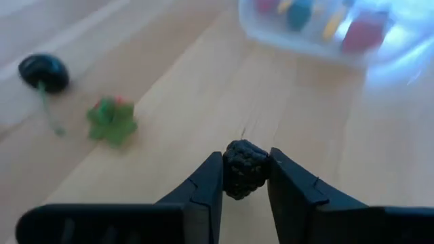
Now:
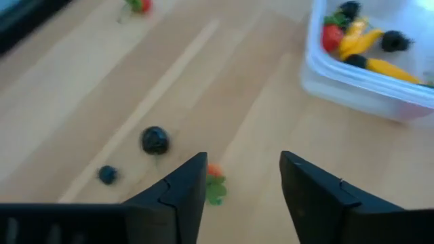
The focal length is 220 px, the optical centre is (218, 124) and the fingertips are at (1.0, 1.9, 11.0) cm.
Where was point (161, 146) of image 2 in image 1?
[50, 74]
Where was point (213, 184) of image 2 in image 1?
[117, 117]
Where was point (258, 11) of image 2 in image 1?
out of view
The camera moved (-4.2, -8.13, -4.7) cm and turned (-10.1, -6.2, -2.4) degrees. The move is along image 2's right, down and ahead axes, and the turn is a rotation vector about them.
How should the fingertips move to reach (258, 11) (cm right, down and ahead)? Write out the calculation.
Match in image 1: out of view, so can't triangulate
Depth ≈ 26.3 cm
Right of the camera ≈ 4.8 cm
Down from the camera ≈ -13.7 cm
Offset = (right, down, depth) − fingertips = (4.8, -13.7, 26.3) − (1.0, 1.9, 11.0) = (3.8, -15.6, 15.3) cm
Is that point where the fingertips would close? no
